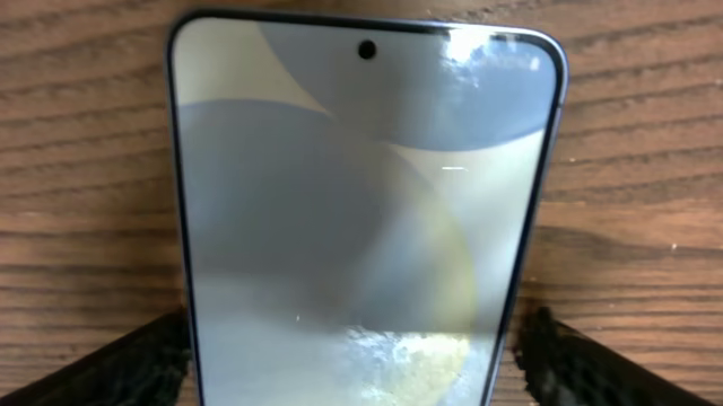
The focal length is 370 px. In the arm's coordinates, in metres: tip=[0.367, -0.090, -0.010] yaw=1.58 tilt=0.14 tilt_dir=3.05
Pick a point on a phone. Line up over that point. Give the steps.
Phone: at (365, 128)
Spot straight below the gripper: (358, 332)
Gap right in the picture ≈ 0.001 m
Gap up in the picture ≈ 0.052 m
Picture right, in the arm's axes = (cos(yaw), sin(yaw)) = (cos(1.58), sin(1.58)) = (-0.009, 1.000)
Picture up, in the arm's axes = (-sin(yaw), cos(yaw)) = (-1.000, -0.009)
Move = gap right × picture right + gap up × picture up = 0.001 × (-0.009, 1.000) + 0.052 × (-1.000, -0.009) = (-0.052, 0.001) m
New position = tip + move = (0.367, -0.090) + (-0.052, 0.001) = (0.315, -0.089) m
Distance to move = √((-0.052)² + 0.001²) = 0.052 m
Lined up to begin with (within 0.02 m)? 0.052 ≥ 0.02, so no
